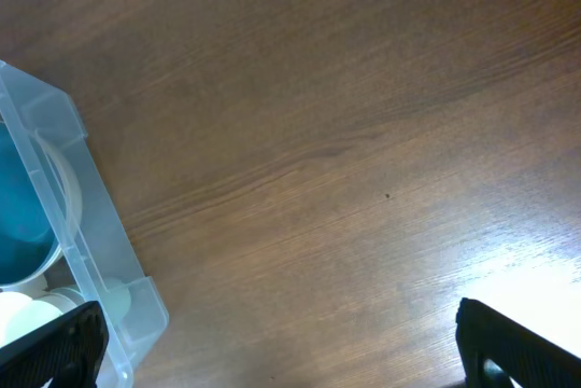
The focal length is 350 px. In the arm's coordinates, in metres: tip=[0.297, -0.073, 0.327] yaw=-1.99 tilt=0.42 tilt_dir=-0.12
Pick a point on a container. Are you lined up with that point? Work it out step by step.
Container: at (45, 108)
Where the gripper would land: (311, 214)
Gap right in the picture ≈ -0.312 m
Gap up in the picture ≈ 0.126 m
Picture right, in the arm's axes = (cos(yaw), sin(yaw)) = (cos(-1.99), sin(-1.99)) = (-0.407, -0.913)
Picture up, in the arm's axes = (-sin(yaw), cos(yaw)) = (0.913, -0.407)
Move = gap right · picture right + gap up · picture up = -0.312 · (-0.407, -0.913) + 0.126 · (0.913, -0.407) = (0.242, 0.234) m
Goal = tip + move = (0.297, -0.073) + (0.242, 0.234) = (0.539, 0.161) m
Distance to move = √(0.242² + 0.234²) = 0.337 m
Lined up (within 0.02 m)? 0.337 ≥ 0.02, so no
